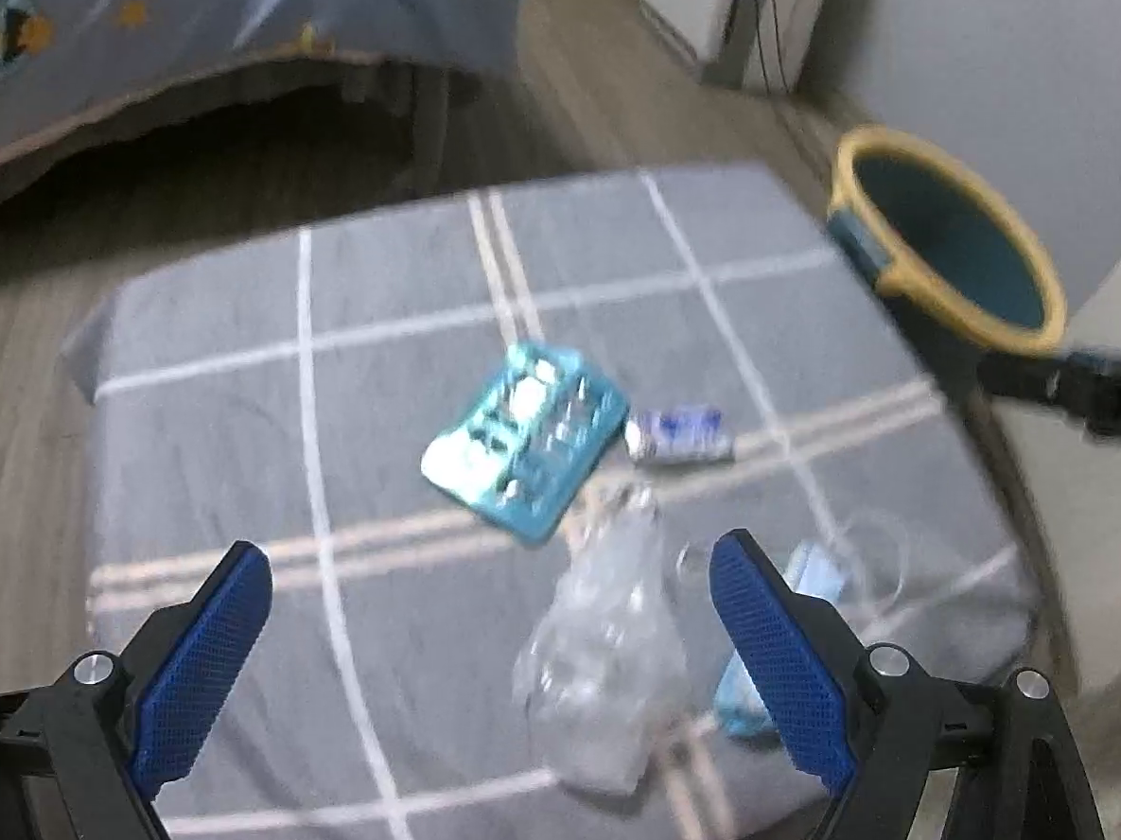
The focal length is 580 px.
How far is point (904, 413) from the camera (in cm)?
29.9
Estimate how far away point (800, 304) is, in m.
0.347
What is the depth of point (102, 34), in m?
0.479
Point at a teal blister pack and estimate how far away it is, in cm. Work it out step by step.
Location: (548, 415)
Opposite edges: (478, 400), (589, 473)
Span in the image = sqrt((589 - 478)^2 + (473 - 400)^2) = 133 px
Real span ≈ 6.7 cm
Depth = focal length * real span / span in the image = 580 * 6.7 / 133 = 29.2 cm
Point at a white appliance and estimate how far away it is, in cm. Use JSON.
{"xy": [710, 2], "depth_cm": 86.0}
